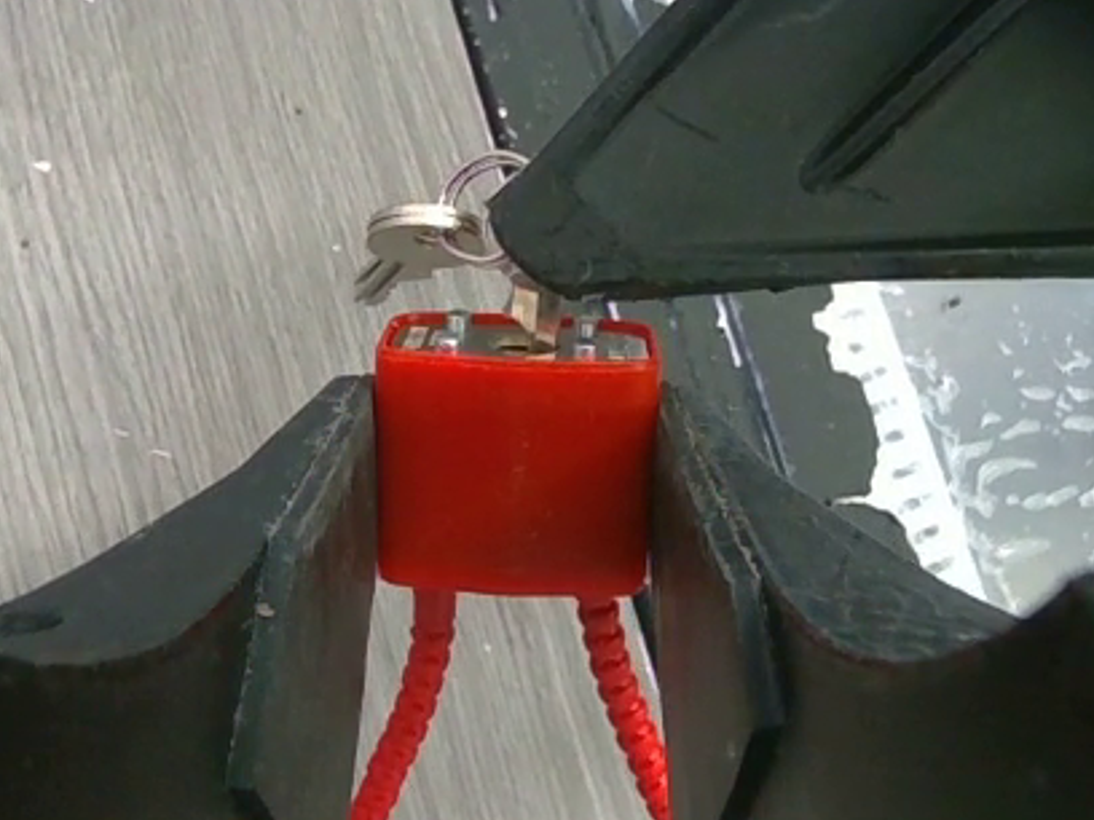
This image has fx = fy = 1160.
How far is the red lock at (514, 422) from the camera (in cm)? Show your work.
Real size ≈ 3.2 cm
Opposite edges: (508, 594), (518, 326)
Apparent size = √((518 − 508)² + (594 − 326)²) = 268 px
Distance from the camera = focal length × real size / apparent size = 1160 × 3.2 / 268 = 13.9 cm
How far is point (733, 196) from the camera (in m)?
0.12
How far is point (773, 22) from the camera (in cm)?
11.7
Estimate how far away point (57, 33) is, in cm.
30.2
